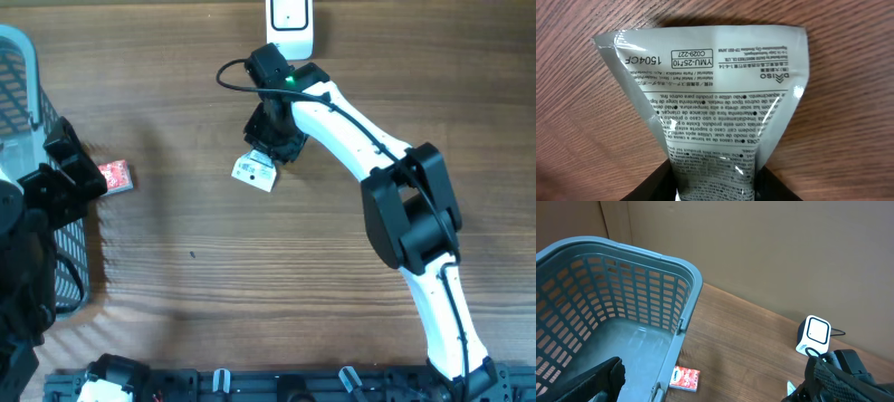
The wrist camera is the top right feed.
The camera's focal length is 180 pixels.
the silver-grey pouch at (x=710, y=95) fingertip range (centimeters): 4.7
